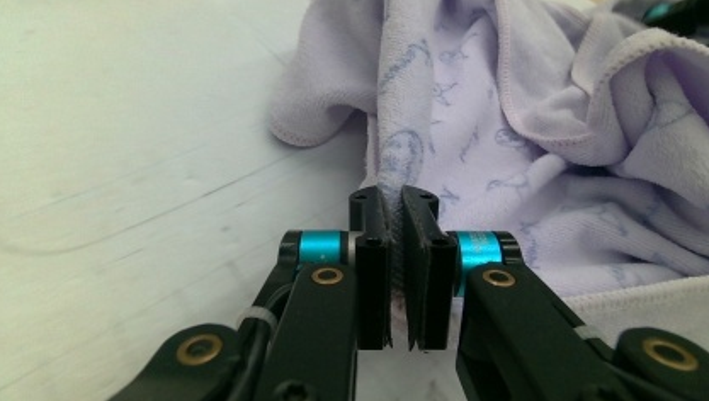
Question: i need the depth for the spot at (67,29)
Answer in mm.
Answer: 194 mm

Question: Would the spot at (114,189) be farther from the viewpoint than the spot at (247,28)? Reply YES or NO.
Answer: NO

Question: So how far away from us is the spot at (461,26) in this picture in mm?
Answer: 184 mm

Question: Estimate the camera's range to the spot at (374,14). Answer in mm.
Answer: 145 mm

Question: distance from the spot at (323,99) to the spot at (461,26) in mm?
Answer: 93 mm

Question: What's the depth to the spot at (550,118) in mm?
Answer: 168 mm

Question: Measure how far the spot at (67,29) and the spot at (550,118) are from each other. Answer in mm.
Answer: 250 mm

